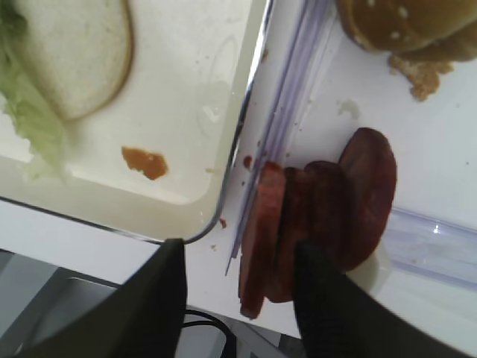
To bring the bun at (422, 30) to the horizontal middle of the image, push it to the left.
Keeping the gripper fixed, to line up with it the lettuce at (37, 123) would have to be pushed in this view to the right.
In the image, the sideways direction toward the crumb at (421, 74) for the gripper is right.
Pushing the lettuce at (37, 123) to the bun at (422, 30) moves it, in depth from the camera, closer
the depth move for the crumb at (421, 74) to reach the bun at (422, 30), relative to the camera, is closer
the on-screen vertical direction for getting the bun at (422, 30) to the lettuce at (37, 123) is down
